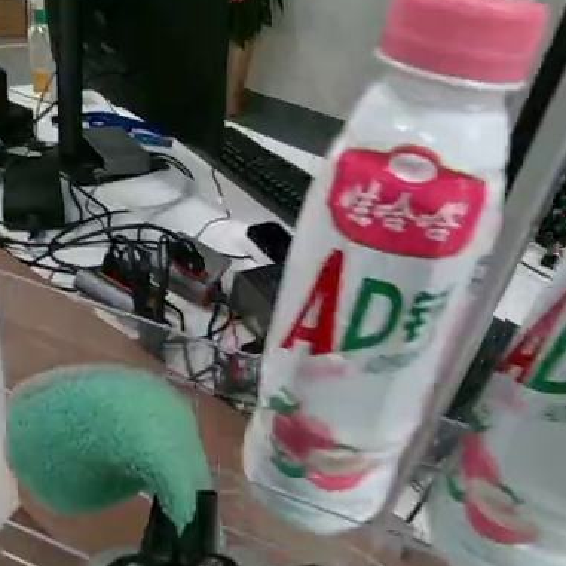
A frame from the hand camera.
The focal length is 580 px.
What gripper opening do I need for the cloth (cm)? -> 5.3 cm
